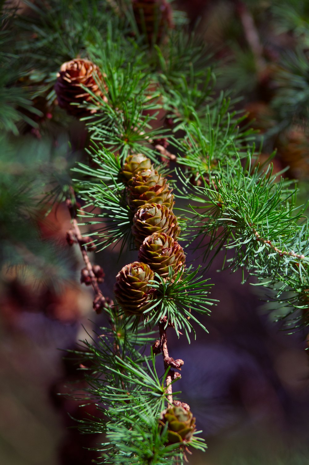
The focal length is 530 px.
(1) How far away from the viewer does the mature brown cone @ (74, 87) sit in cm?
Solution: 29.1
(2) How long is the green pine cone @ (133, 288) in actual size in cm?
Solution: 2.4
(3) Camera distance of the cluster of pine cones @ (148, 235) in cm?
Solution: 24.7
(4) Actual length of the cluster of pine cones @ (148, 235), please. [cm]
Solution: 7.1
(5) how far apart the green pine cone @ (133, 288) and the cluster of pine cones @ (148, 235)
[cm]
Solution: 2.8
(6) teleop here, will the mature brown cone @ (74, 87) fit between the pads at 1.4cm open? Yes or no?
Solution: No.
